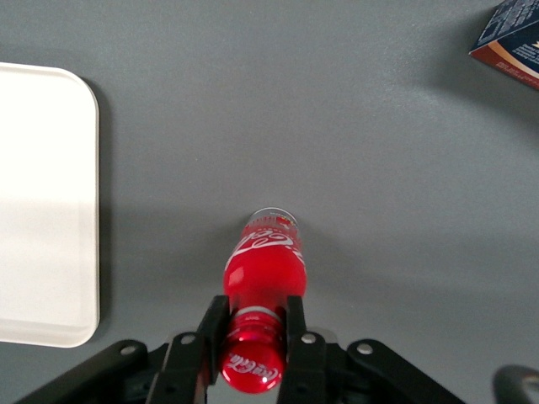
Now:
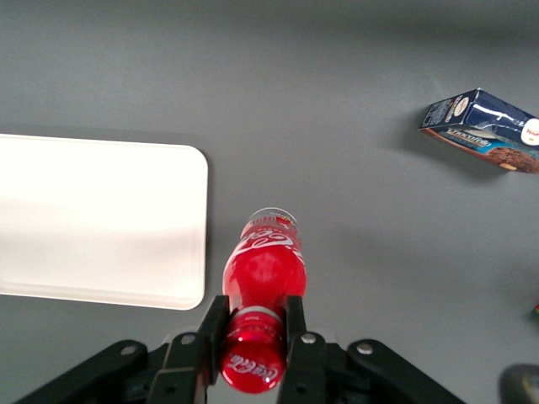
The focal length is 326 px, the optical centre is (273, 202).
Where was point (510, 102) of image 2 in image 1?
out of view
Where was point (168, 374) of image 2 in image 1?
on the gripper
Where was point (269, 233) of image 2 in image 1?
moved
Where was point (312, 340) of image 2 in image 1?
on the gripper
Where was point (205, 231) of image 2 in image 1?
[98, 221]
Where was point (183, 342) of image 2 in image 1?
on the gripper
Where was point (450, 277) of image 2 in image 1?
[501, 306]
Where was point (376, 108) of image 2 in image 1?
[396, 11]
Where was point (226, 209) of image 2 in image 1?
[135, 183]
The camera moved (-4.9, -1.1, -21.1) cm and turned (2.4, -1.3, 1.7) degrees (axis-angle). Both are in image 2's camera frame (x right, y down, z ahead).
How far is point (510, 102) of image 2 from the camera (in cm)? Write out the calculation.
Match in image 1: out of view, so can't triangulate
Depth by eye ≈ 47.5 cm
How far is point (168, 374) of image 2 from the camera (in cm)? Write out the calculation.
Match in image 1: it moves with the camera, so can't triangulate
Depth by eye ≈ 8.6 cm
